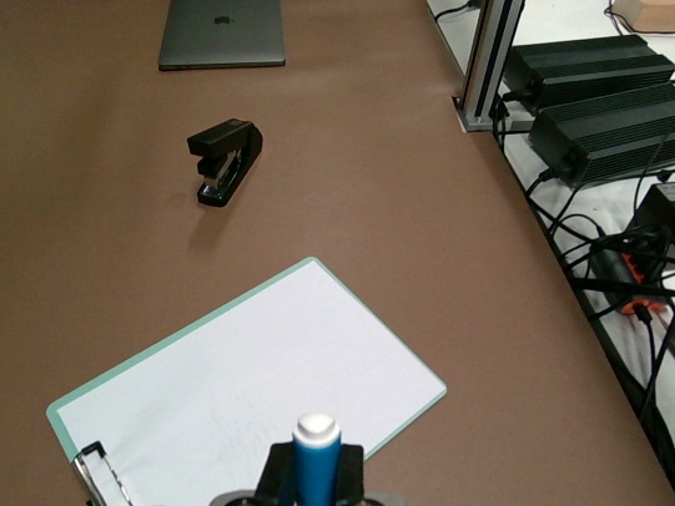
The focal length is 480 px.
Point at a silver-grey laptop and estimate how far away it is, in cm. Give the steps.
Location: (211, 34)
Endpoints: (163, 35), (282, 30)
Size in pixels = √((282 - 163)² + (35 - 30)²) = 119 px
True size ≈ 21.1 cm
Distance = focal length · true size / size in pixels = 480 · 21.1 / 119 = 85.1 cm
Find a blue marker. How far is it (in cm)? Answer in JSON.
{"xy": [316, 435], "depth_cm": 14.9}
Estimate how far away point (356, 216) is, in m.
0.612
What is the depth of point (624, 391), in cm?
47.7
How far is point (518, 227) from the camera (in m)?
0.615
